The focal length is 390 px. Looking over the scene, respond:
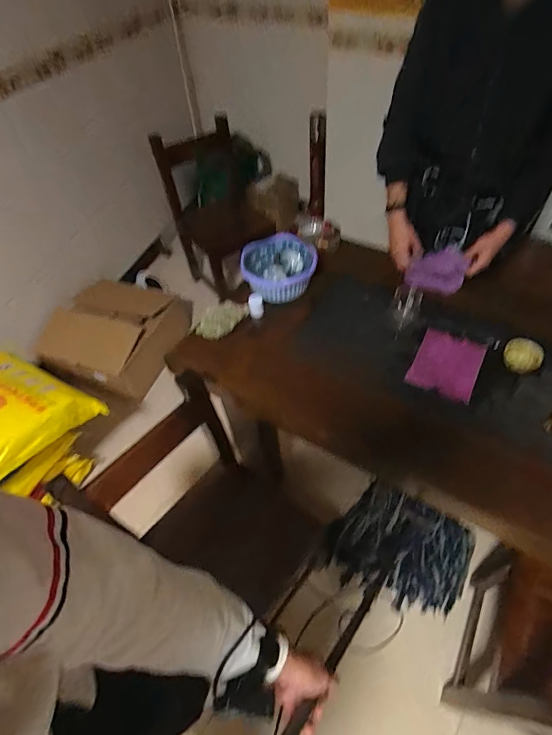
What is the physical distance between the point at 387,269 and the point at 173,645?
1075 millimetres

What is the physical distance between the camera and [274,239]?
120.4cm

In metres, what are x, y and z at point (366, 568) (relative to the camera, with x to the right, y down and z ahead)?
(0.305, 0.678, 1.240)

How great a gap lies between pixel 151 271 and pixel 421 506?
184.3cm

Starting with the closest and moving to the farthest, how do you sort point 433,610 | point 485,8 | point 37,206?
1. point 485,8
2. point 433,610
3. point 37,206

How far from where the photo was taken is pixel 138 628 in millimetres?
368

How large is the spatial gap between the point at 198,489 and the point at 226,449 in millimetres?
138

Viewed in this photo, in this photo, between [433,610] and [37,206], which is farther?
[37,206]

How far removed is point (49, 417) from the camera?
1188 mm

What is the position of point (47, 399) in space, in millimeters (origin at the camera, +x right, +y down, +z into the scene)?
(-707, 105, 1238)

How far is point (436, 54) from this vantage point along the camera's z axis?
38.71 inches

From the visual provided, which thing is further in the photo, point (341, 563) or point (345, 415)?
point (341, 563)

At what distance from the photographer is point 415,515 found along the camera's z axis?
4.207ft

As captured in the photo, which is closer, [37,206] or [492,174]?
[492,174]

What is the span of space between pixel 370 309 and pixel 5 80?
4.994ft

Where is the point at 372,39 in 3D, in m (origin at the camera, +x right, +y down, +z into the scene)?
(0.370, -1.228, 1.508)

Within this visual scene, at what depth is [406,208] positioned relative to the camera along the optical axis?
1.12 m

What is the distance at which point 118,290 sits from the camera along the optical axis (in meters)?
1.84

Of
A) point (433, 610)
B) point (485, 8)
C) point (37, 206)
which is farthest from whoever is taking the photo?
point (37, 206)

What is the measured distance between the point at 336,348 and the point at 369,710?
3.679 ft

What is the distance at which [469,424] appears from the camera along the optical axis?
87.9cm

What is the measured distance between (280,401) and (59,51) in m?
1.53

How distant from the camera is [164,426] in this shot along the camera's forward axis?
2.864ft
